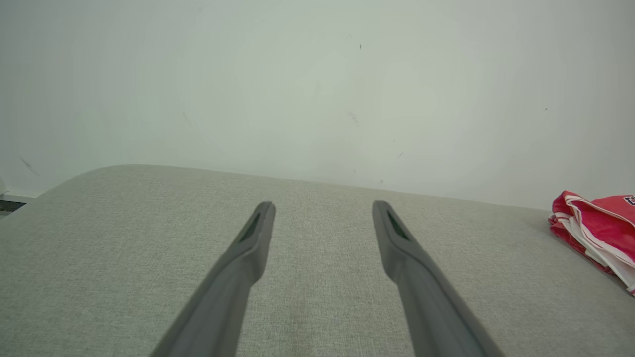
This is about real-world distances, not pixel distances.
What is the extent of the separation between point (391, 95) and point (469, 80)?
207mm

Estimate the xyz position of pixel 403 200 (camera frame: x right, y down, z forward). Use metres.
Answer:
(0.147, 0.019, 0.417)

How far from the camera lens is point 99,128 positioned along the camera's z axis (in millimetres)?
599

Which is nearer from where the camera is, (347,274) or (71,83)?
(347,274)

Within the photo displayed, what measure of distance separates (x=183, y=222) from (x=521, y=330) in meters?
0.360

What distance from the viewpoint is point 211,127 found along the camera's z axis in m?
0.619

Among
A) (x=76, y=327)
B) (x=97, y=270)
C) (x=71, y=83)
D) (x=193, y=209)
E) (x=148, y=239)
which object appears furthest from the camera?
(x=71, y=83)

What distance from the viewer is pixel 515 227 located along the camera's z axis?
15.40 inches

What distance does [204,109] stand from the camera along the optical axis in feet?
1.962

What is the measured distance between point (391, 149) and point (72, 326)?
679 millimetres

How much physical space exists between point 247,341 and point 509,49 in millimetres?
819

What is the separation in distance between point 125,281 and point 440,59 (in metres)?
0.725

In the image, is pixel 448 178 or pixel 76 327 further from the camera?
pixel 448 178

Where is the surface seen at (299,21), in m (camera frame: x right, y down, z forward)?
(-0.041, -0.377, 0.531)

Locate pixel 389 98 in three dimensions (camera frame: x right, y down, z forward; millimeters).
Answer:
(183, -233, 618)

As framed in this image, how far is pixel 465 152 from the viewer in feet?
2.301

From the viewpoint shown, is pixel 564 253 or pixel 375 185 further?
pixel 375 185

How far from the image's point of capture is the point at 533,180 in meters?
0.764

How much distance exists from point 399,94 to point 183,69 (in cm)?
53.0

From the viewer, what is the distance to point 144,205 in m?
0.294

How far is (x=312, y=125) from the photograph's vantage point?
633mm

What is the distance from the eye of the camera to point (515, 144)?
2.293ft

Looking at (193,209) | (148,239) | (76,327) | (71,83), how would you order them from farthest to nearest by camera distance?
(71,83)
(193,209)
(148,239)
(76,327)
